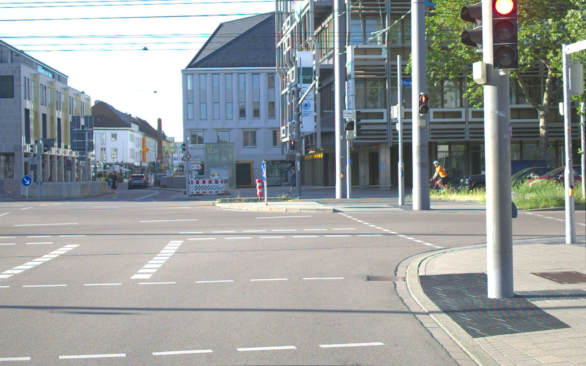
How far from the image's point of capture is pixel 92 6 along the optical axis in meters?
33.7

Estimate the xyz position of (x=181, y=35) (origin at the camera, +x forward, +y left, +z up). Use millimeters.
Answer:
(34103, 3573, 4668)

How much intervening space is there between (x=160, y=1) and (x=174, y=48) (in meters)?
3.43

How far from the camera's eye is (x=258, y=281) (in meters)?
13.3

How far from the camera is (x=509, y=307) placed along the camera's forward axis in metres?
10.9

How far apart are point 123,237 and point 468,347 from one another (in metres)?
13.4

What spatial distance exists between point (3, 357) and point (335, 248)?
1061cm

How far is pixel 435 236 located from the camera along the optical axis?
21.2m

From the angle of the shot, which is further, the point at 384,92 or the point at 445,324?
the point at 384,92

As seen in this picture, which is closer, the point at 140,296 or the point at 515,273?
the point at 140,296

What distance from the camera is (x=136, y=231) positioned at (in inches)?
907

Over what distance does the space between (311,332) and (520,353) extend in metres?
1.98

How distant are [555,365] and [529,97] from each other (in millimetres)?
61907

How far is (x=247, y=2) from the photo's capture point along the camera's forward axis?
34330mm

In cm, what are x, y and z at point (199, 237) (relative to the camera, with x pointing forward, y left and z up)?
(2117, 185, -117)

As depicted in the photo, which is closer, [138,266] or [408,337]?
[408,337]

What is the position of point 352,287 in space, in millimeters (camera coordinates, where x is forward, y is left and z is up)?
(12657, -749, -1305)

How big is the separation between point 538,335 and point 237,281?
5.14 m

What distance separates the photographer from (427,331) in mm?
9535

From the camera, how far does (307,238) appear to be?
2083 cm

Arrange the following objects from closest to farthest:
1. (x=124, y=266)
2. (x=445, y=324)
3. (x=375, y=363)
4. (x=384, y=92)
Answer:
1. (x=375, y=363)
2. (x=445, y=324)
3. (x=124, y=266)
4. (x=384, y=92)

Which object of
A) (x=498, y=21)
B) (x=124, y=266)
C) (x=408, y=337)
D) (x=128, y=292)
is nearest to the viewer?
(x=408, y=337)

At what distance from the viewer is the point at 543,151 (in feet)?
205
